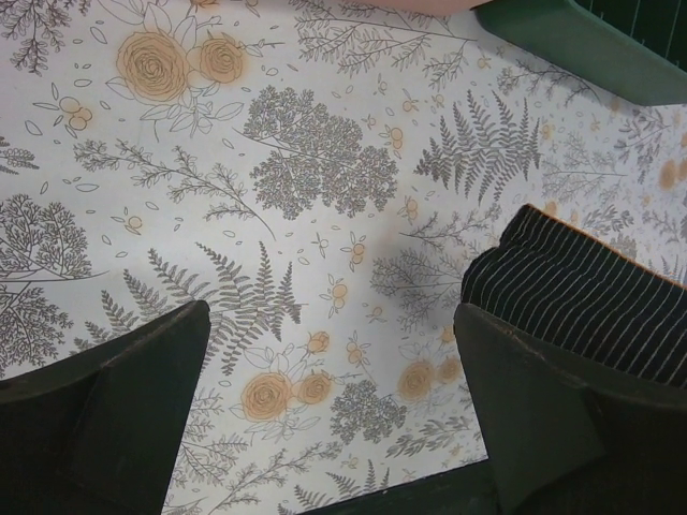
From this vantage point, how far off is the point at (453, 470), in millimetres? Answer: It's roughly 444 millimetres from the lens.
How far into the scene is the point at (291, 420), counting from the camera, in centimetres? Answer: That's 33.7 centimetres.
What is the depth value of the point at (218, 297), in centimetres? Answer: The depth is 29.0 centimetres.
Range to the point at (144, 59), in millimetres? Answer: Somewhere near 243 millimetres.
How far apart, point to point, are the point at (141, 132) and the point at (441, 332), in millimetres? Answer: Best guess: 298 millimetres.
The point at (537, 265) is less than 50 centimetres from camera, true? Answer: yes
